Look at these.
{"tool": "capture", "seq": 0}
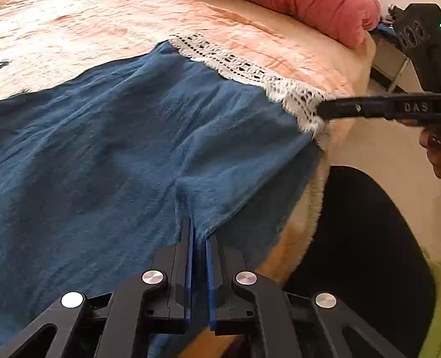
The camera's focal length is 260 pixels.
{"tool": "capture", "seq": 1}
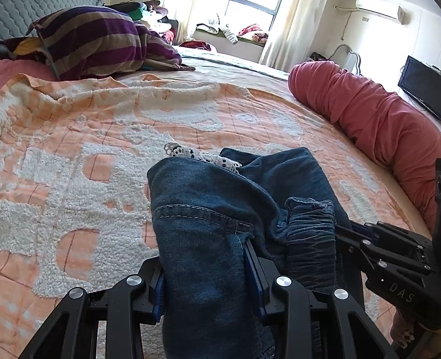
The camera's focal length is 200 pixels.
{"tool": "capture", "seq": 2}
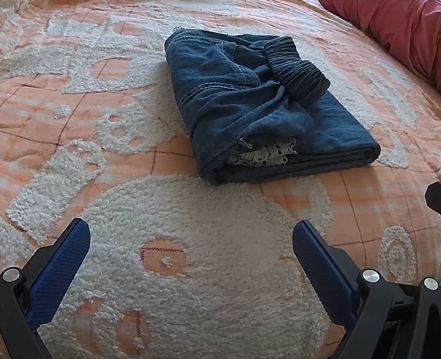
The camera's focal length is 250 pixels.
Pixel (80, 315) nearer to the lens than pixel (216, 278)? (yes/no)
yes

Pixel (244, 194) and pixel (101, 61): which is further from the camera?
pixel (101, 61)

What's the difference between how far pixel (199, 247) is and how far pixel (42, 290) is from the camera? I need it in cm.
about 8.3 cm

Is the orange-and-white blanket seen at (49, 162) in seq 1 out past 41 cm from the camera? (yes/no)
no

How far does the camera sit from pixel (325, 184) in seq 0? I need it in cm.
about 24.1 cm

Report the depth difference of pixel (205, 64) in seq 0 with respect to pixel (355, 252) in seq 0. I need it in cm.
about 4.7 cm

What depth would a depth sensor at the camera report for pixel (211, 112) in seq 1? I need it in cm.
about 44.3 cm

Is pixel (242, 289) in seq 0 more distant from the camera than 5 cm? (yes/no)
yes

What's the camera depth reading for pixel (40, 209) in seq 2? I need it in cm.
about 13.0 cm

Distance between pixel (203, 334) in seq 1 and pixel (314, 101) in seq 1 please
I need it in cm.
about 88.3 cm

